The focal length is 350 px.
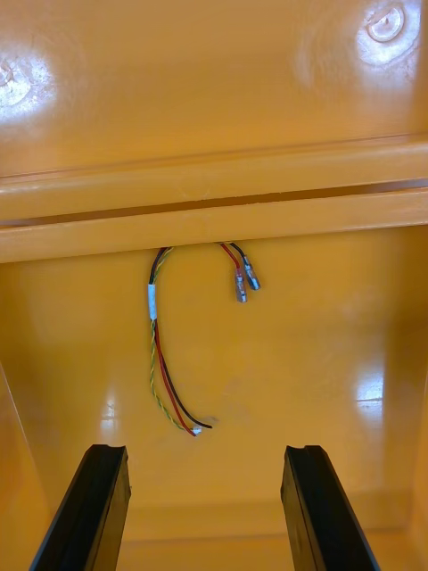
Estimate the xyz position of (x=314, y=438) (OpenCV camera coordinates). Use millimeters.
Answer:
(82, 116, 266)

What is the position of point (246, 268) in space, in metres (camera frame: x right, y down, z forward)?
(0.025, -0.010, 0.221)

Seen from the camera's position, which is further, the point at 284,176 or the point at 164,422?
the point at 164,422

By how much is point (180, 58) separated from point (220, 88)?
0.026 metres

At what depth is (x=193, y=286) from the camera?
0.746ft

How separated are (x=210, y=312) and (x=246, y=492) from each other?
161mm

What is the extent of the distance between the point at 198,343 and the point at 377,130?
0.168m

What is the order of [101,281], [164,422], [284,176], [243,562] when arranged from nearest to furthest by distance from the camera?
[284,176]
[101,281]
[164,422]
[243,562]

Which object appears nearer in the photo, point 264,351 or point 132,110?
point 132,110

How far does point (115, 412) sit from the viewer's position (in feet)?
0.847

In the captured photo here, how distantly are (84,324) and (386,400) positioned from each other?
0.221 m

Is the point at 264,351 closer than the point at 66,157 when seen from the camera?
No

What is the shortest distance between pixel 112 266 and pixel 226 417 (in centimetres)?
13.7

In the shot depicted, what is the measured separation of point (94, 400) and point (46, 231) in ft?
0.489

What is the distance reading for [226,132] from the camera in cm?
19.7

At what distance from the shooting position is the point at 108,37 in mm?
182

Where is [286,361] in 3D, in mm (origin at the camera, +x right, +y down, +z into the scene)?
(56, 53, 244)

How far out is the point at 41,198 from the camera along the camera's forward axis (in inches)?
5.77

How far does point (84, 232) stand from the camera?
5.95 inches

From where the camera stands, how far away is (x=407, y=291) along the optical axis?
22.7 centimetres

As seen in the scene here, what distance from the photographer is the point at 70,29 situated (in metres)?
0.181

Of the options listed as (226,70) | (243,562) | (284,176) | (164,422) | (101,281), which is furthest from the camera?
(243,562)

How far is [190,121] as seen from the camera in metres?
0.195
